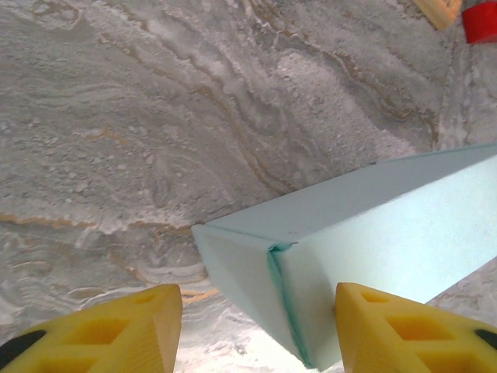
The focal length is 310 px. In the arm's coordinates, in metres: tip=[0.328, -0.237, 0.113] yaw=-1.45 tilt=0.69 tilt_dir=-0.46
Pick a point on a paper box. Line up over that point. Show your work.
Paper box: at (402, 227)
Where the gripper would land: (189, 264)
Offset right in the image ≈ 0.055 m
Offset up in the image ≈ 0.022 m
Image right, in the arm's axes = (cos(yaw), sin(yaw)) = (cos(-1.45), sin(-1.45)) = (0.121, -0.993)
Image up, in the arm's axes = (-sin(yaw), cos(yaw)) = (0.993, 0.121)
Move = offset right · image right + offset up · image up = 0.055 · (0.121, -0.993) + 0.022 · (0.993, 0.121) = (0.029, -0.052) m
Goal = tip + move = (0.328, -0.237) + (0.029, -0.052) = (0.357, -0.289) m
Length of the move = √(0.029² + (-0.052)²) = 0.060 m
Lined up before moving (within 0.02 m)? 0.060 ≥ 0.02, so no
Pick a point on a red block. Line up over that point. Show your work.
Red block: at (480, 17)
Where the gripper would land: (189, 264)
Offset right in the image ≈ 0.269 m
Offset up in the image ≈ 0.218 m
Image right, in the arm's axes = (cos(yaw), sin(yaw)) = (cos(-1.45), sin(-1.45)) = (0.121, -0.993)
Image up, in the arm's axes = (-sin(yaw), cos(yaw)) = (0.993, 0.121)
Move = offset right · image right + offset up · image up = 0.269 · (0.121, -0.993) + 0.218 · (0.993, 0.121) = (0.249, -0.241) m
Goal = tip + move = (0.328, -0.237) + (0.249, -0.241) = (0.577, -0.478) m
Length of the move = √(0.249² + (-0.241)²) = 0.347 m
Lined up before moving (within 0.02 m)? 0.347 ≥ 0.02, so no
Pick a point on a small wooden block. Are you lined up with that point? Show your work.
Small wooden block: at (443, 12)
Where the gripper would land: (189, 264)
Offset right in the image ≈ 0.215 m
Offset up in the image ≈ 0.208 m
Image right, in the arm's axes = (cos(yaw), sin(yaw)) = (cos(-1.45), sin(-1.45)) = (0.121, -0.993)
Image up, in the arm's axes = (-sin(yaw), cos(yaw)) = (0.993, 0.121)
Move = offset right · image right + offset up · image up = 0.215 · (0.121, -0.993) + 0.208 · (0.993, 0.121) = (0.233, -0.188) m
Goal = tip + move = (0.328, -0.237) + (0.233, -0.188) = (0.561, -0.425) m
Length of the move = √(0.233² + (-0.188)²) = 0.299 m
Lined up (within 0.02 m)? 0.299 ≥ 0.02, so no
